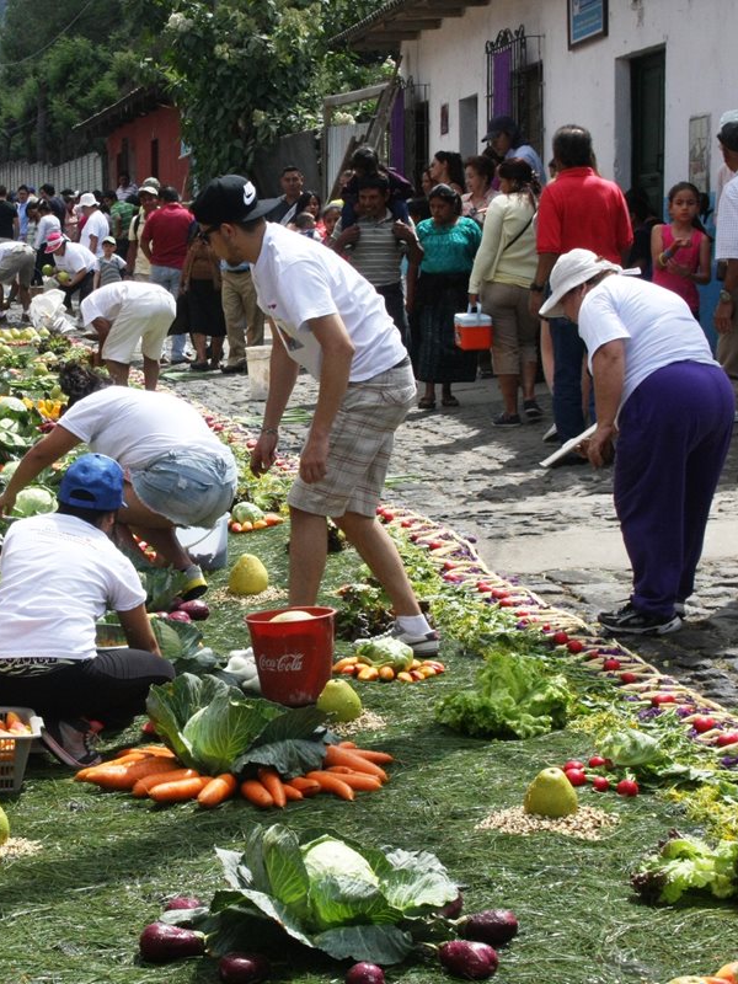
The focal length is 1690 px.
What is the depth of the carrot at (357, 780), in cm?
535.2
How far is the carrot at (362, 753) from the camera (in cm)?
558.2
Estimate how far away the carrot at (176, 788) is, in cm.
526.6
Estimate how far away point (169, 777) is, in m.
5.371
